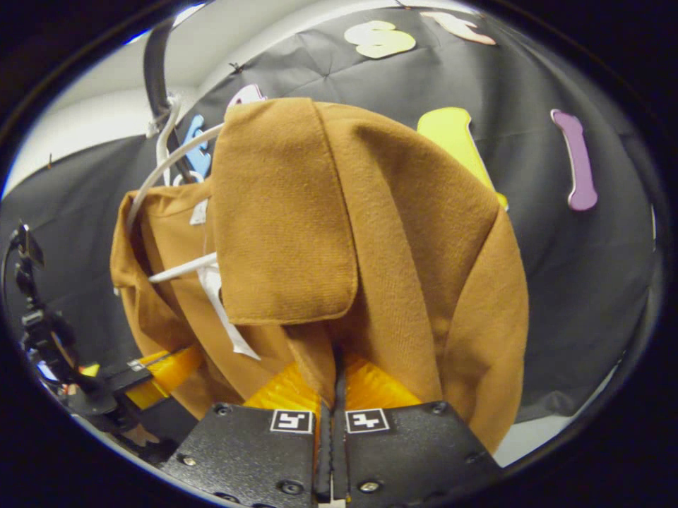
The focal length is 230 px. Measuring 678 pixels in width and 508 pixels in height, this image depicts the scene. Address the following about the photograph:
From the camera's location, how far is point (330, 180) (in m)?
0.086

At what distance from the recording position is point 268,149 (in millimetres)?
85

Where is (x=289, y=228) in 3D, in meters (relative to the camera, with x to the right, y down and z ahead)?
(-0.019, -0.011, 0.085)

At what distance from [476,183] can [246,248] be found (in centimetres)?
9.8

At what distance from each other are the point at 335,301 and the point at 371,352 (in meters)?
0.040

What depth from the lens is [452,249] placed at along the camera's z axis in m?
0.085

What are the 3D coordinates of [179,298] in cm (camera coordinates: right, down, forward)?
(-14.8, 4.6, 16.9)

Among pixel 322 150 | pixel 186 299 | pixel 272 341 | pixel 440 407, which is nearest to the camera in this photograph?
pixel 440 407

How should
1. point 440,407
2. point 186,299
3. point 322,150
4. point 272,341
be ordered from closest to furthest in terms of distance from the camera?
point 440,407 → point 322,150 → point 272,341 → point 186,299

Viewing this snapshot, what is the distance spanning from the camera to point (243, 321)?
7.9 cm

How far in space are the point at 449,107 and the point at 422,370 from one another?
588 millimetres

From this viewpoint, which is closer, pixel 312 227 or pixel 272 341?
pixel 312 227

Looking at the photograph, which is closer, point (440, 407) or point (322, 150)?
point (440, 407)

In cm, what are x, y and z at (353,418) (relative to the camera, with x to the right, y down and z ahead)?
(0.6, 6.6, 6.1)

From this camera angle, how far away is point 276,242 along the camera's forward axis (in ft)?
0.275

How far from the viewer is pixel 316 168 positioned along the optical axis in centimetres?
8.5

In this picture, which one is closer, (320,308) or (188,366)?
(320,308)

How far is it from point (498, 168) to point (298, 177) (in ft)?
1.675

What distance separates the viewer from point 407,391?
8.4 centimetres

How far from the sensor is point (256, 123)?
0.088 m

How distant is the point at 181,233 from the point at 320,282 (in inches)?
5.99

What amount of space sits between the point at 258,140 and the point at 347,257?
0.236ft

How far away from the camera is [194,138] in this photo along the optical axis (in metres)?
0.116
